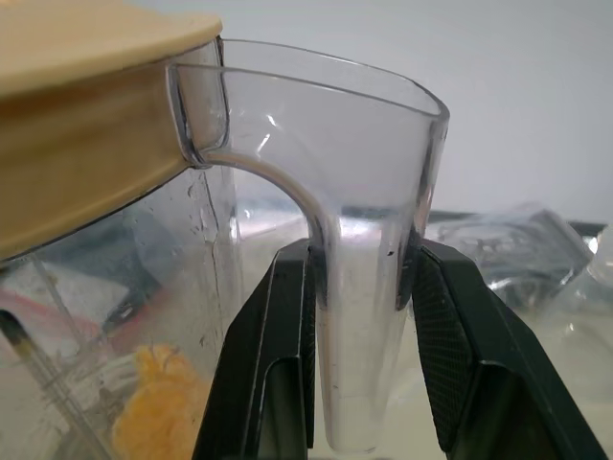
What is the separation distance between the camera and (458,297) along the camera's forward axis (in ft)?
0.220

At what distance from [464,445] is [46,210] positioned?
0.084m

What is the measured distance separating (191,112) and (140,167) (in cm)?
1.6

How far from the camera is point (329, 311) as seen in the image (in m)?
0.094

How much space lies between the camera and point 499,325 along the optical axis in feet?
0.207

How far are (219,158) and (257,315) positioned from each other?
3.7 cm

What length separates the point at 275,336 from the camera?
63mm

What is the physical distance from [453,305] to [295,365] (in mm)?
30

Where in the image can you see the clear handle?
(369, 288)

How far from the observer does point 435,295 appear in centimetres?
7.4

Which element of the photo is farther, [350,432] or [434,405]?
[350,432]

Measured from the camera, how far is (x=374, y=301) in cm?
9.1

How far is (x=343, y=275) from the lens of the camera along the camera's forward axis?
3.40 inches

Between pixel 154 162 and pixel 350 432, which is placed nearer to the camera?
pixel 154 162

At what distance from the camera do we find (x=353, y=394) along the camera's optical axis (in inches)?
4.29

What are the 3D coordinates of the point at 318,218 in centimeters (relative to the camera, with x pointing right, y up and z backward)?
(0.3, 0.3, -8.5)

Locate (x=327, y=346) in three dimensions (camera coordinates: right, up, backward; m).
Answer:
(0.007, -0.032, -0.103)
